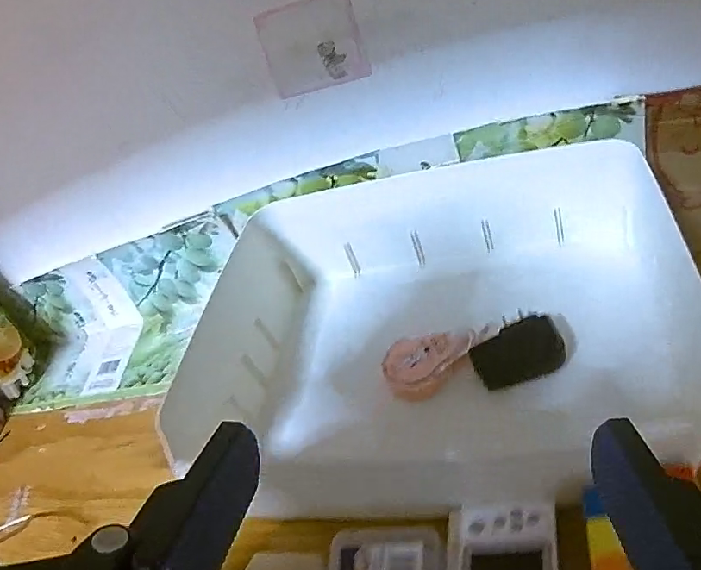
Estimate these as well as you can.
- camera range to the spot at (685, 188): 40 cm
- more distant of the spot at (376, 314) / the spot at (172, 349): The spot at (172, 349)
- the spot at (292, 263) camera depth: 47 cm
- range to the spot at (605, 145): 35 cm
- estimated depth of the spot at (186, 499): 9 cm
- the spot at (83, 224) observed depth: 48 cm
